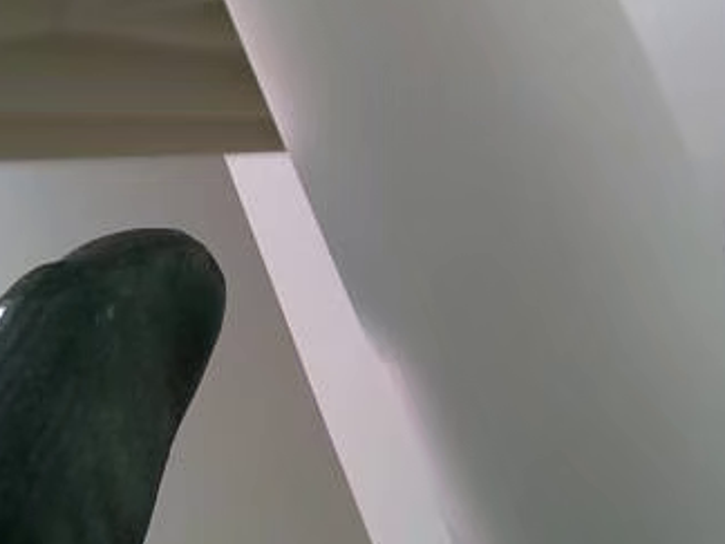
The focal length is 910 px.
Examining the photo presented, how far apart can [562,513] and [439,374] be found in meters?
0.014

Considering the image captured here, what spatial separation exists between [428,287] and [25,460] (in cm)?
3.1

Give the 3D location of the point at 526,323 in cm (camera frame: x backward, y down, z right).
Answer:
(-6.8, 0.4, 1.2)

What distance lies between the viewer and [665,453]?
0.217 ft

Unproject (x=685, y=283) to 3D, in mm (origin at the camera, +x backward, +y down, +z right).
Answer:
(-69, 1, 25)

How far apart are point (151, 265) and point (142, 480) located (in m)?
0.019

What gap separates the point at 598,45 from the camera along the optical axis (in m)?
0.071

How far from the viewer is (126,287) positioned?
81 mm

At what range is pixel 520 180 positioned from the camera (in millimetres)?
68

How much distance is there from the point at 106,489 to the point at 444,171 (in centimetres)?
3.5

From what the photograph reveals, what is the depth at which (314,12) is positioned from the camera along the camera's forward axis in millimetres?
71

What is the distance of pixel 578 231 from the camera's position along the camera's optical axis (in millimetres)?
68

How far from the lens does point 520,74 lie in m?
0.068

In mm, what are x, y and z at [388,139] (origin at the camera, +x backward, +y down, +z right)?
(-70, -10, 2)

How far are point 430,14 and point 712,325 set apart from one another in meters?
0.032

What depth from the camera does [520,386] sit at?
69 millimetres

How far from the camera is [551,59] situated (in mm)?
69
